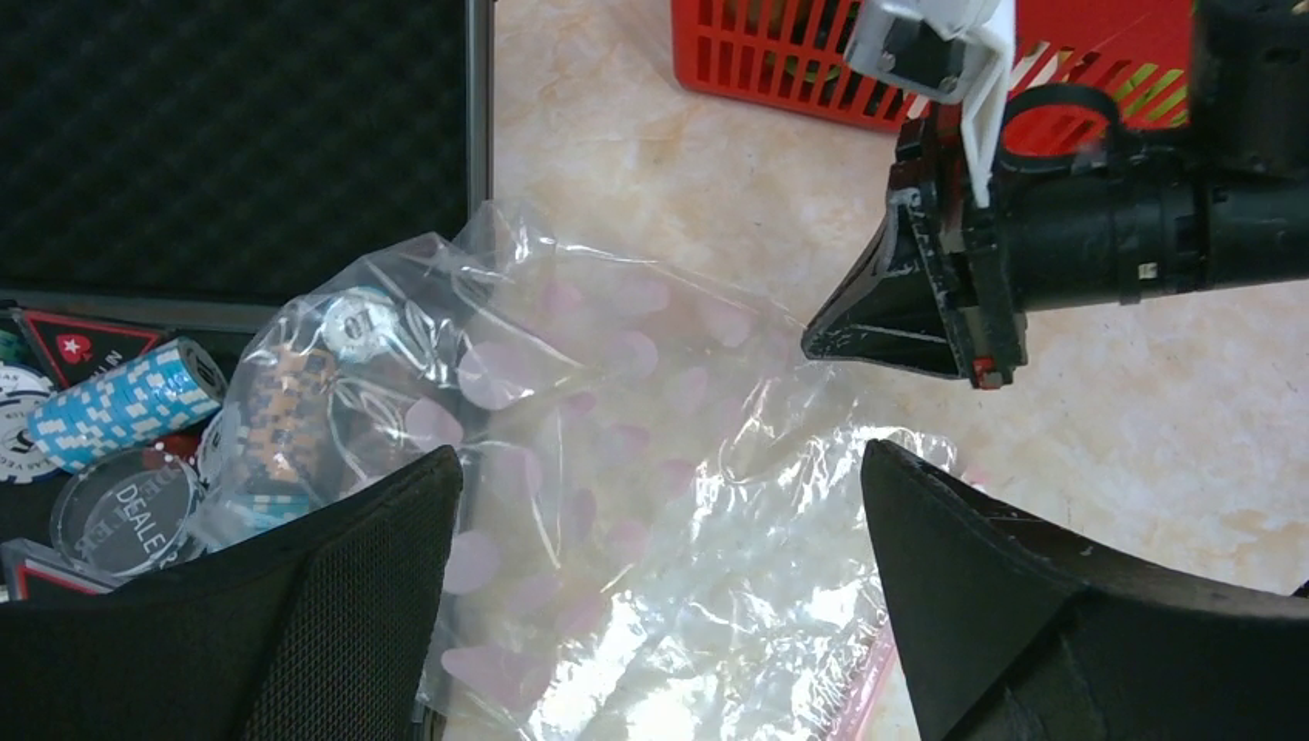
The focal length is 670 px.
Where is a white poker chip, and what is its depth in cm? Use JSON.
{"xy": [361, 317], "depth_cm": 34.3}
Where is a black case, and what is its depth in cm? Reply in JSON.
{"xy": [243, 139], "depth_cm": 33.8}
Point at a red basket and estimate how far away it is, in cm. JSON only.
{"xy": [757, 47], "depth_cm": 42.7}
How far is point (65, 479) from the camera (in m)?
0.31
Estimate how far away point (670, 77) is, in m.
0.49
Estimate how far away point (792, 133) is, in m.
0.48
